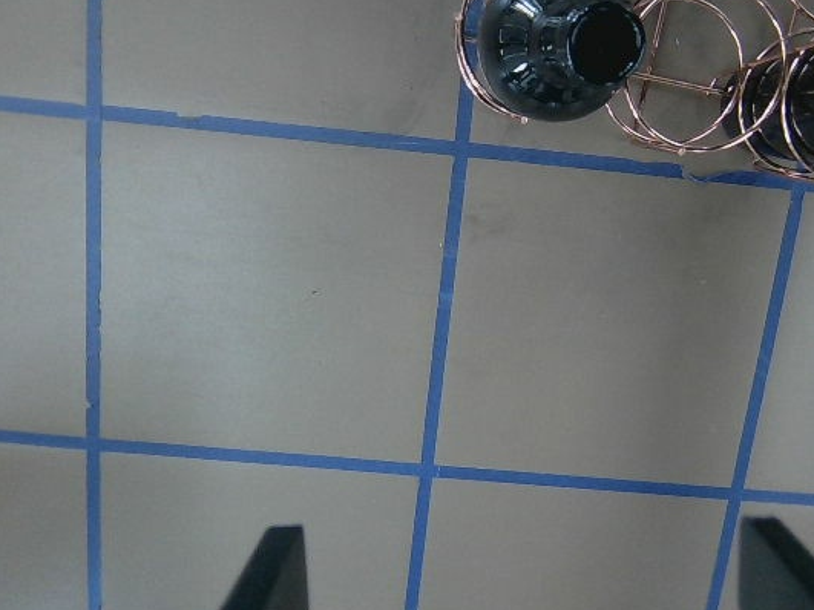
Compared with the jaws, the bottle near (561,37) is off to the right.
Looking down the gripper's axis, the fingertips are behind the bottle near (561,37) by 3 inches.
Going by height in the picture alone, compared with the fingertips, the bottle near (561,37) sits higher.
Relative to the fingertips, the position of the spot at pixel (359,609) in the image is lower.
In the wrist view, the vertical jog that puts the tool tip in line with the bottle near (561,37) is 5 inches up.
